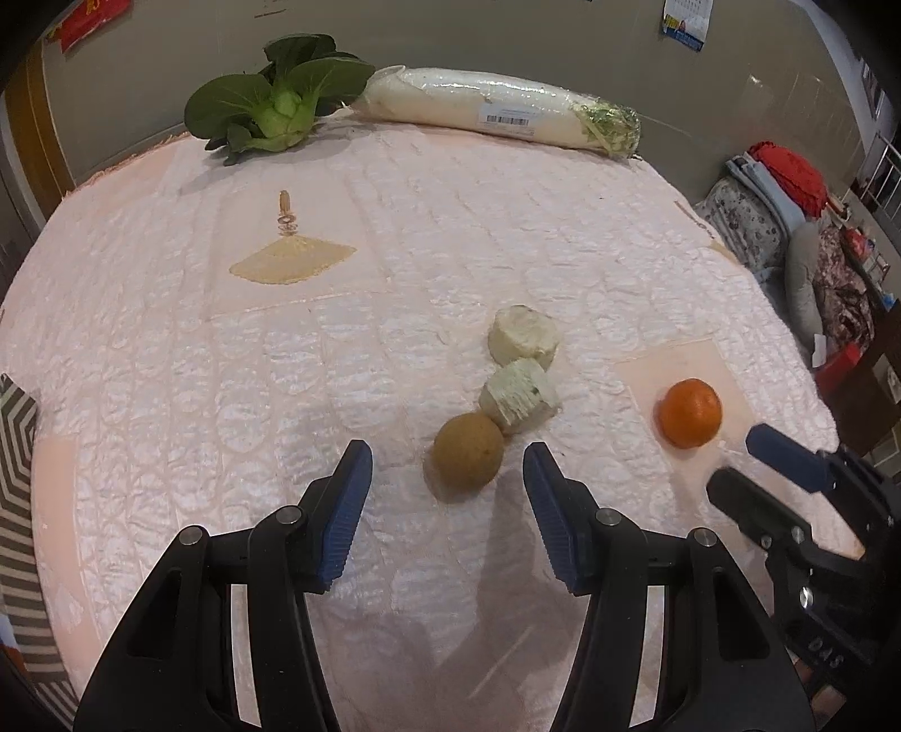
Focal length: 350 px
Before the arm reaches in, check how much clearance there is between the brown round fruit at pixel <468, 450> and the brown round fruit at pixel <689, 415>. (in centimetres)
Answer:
8.8
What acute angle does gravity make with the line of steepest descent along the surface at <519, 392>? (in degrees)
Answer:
67
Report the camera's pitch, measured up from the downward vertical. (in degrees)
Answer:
31
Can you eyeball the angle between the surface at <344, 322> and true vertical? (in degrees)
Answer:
90
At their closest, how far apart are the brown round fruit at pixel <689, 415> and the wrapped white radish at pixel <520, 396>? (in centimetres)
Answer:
6.4
